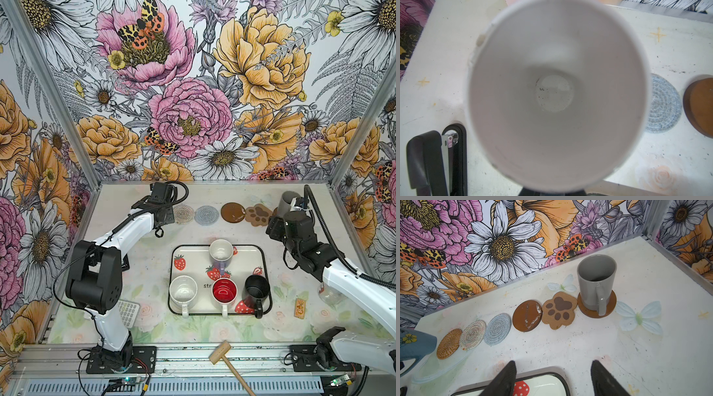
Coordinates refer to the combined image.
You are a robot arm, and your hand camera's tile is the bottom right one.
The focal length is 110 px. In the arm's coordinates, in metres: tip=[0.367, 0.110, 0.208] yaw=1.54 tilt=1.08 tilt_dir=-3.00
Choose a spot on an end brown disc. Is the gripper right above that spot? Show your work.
End brown disc: pixel (588, 313)
Going straight down, the gripper lands at: (578, 375)
Offset right in the picture ~ 0.048 m
Offset up in the picture ~ 0.145 m
Picture right, in the arm's axes = (cos(yaw), sin(yaw)) = (cos(1.54), sin(1.54)) = (0.031, 1.000)
Picture up, in the arm's axes = (-sin(yaw), cos(yaw)) = (-1.000, 0.031)
Move = offset right * picture right + offset up * picture up = 0.048 * (0.031, 1.000) + 0.145 * (-1.000, 0.031) = (-0.144, 0.052) m
New position = tip + move = (0.367, 0.110) + (-0.144, 0.052) = (0.223, 0.162) m
Distance to move = sqrt((-0.144)**2 + 0.052**2) = 0.153 m
Lined up (within 0.02 m)? 0.153 >= 0.02, so no
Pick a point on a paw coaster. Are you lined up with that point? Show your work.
Paw coaster: pixel (558, 310)
Going straight down, the gripper lands at: (578, 375)
Offset right in the picture ~ -0.041 m
Offset up in the picture ~ 0.168 m
Picture right, in the arm's axes = (cos(yaw), sin(yaw)) = (cos(1.54), sin(1.54)) = (0.031, 1.000)
Picture up, in the arm's axes = (-sin(yaw), cos(yaw)) = (-1.000, 0.031)
Move = offset right * picture right + offset up * picture up = -0.041 * (0.031, 1.000) + 0.168 * (-1.000, 0.031) = (-0.169, -0.036) m
New position = tip + move = (0.367, 0.110) + (-0.169, -0.036) = (0.198, 0.074) m
Distance to move = sqrt((-0.169)**2 + (-0.036)**2) = 0.173 m
Lined up (within 0.02 m)? 0.173 >= 0.02, so no
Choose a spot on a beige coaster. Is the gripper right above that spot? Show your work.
Beige coaster: pixel (472, 335)
Going straight down, the gripper lands at: (578, 375)
Offset right in the picture ~ -0.372 m
Offset up in the picture ~ 0.128 m
Picture right, in the arm's axes = (cos(yaw), sin(yaw)) = (cos(1.54), sin(1.54)) = (0.031, 1.000)
Picture up, in the arm's axes = (-sin(yaw), cos(yaw)) = (-1.000, 0.031)
Move = offset right * picture right + offset up * picture up = -0.372 * (0.031, 1.000) + 0.128 * (-1.000, 0.031) = (-0.140, -0.368) m
New position = tip + move = (0.367, 0.110) + (-0.140, -0.368) = (0.227, -0.258) m
Distance to move = sqrt((-0.140)**2 + (-0.368)**2) = 0.394 m
Lined up (within 0.02 m)? 0.394 >= 0.02, so no
